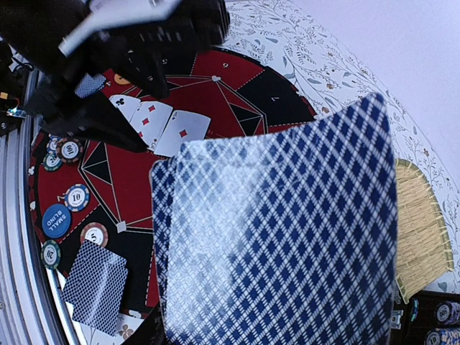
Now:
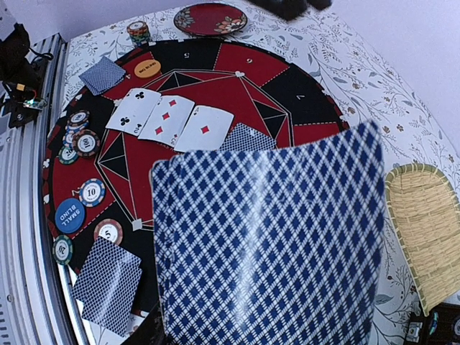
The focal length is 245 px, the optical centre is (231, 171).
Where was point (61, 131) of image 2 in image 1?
[45, 139]
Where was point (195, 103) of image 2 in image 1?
[174, 108]
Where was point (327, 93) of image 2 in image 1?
[301, 94]
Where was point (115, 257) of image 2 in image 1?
[101, 259]
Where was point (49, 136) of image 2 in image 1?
[33, 143]
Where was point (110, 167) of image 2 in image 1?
[93, 173]
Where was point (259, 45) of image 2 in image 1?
[234, 49]
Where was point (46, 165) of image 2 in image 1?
[31, 173]
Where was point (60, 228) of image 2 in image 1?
[47, 233]
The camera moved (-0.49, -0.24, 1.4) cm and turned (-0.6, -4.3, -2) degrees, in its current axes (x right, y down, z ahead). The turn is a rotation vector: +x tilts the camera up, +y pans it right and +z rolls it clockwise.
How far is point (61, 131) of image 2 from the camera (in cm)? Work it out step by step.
In image 1: (45, 139)
Lens distortion: too large to triangulate
Depth by eye ≈ 32.6 cm
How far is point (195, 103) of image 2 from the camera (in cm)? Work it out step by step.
In image 1: (174, 108)
Lens distortion: small
Without the rotation = (174, 108) rotated by (0.6, 4.3, 2) degrees = (195, 105)
Disparity in y = 105 − 103 = 2 px, too small to triangulate
Depth by eye ≈ 36.0 cm
